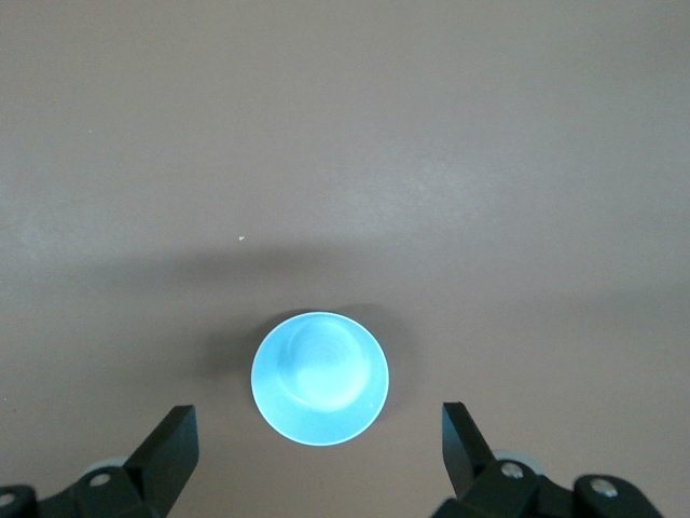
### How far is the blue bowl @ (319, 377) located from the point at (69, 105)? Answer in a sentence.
I'd say 0.345 metres.

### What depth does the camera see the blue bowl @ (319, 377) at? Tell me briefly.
Maybe 0.398 metres.

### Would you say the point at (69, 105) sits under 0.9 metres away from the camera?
Yes.

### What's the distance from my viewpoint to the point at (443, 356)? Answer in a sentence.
That's 0.402 metres.

